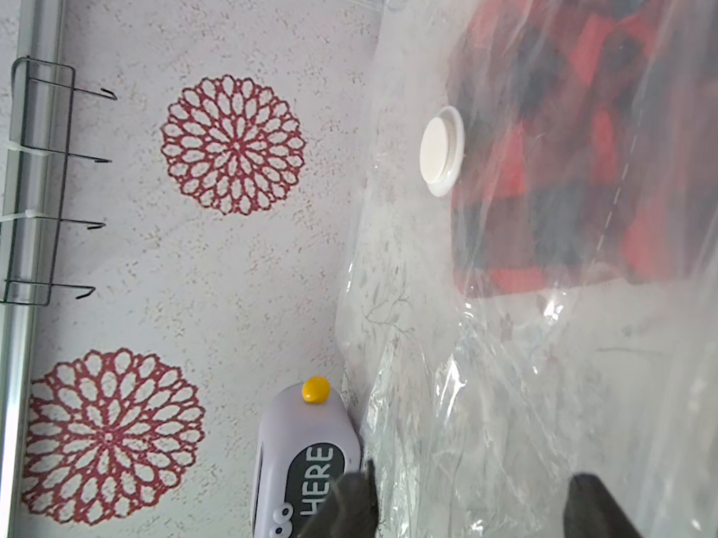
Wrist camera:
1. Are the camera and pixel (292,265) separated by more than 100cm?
no
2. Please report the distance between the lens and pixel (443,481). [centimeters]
It's 35cm away.
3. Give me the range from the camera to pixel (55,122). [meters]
Maybe 0.60m.
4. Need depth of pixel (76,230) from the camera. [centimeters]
64cm.
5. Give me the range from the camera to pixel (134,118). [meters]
Approximately 0.64m.
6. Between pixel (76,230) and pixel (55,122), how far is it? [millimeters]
Looks like 116mm.
